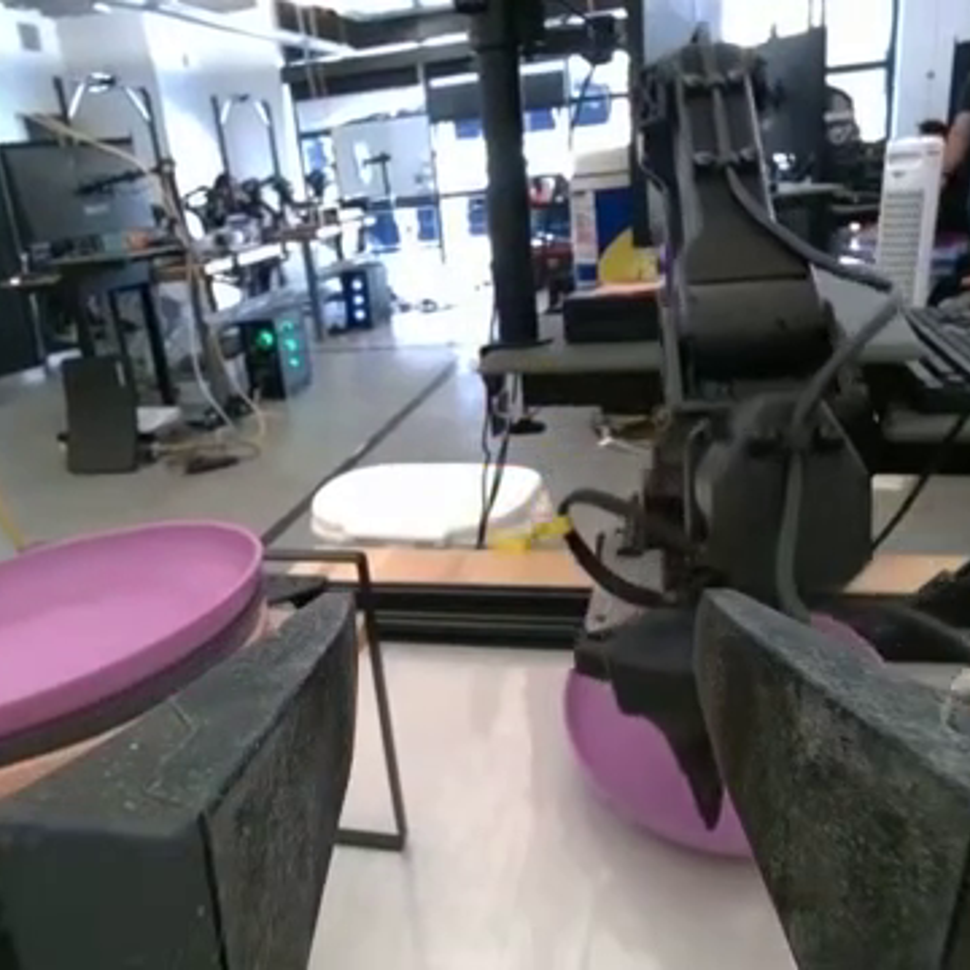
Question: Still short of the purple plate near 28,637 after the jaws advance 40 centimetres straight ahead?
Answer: No.

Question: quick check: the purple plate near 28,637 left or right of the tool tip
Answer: Left.

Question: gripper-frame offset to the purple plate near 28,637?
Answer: 20.0 centimetres to the left, 13.7 centimetres down and 24.4 centimetres forward.

